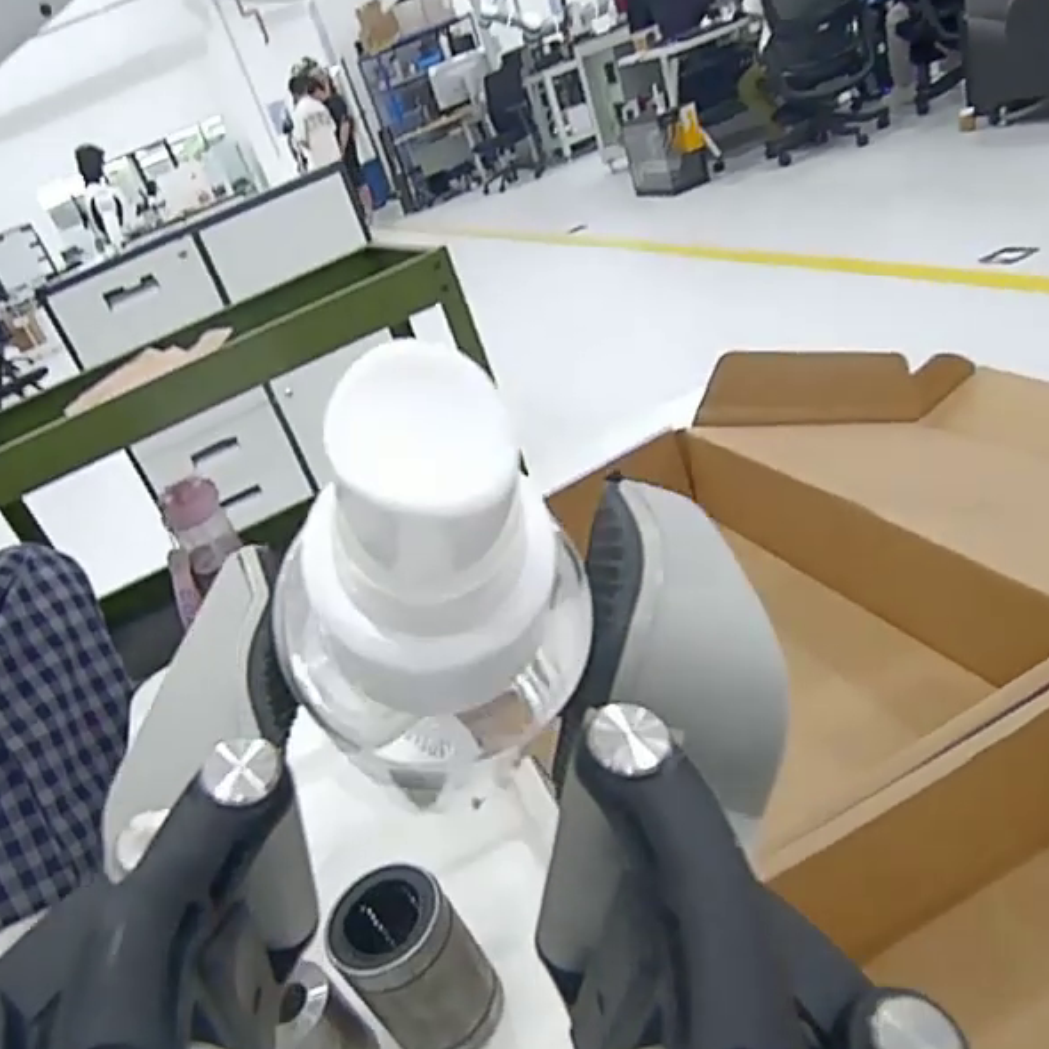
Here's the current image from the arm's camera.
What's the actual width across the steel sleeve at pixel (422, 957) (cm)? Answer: 4.8 cm.
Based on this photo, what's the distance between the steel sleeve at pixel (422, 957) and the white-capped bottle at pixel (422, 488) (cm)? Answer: 28.7 cm.
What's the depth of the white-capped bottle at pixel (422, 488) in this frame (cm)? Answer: 8.1 cm.
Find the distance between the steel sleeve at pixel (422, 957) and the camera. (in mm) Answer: 320 mm.
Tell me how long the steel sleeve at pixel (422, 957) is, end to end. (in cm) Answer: 8.6 cm.
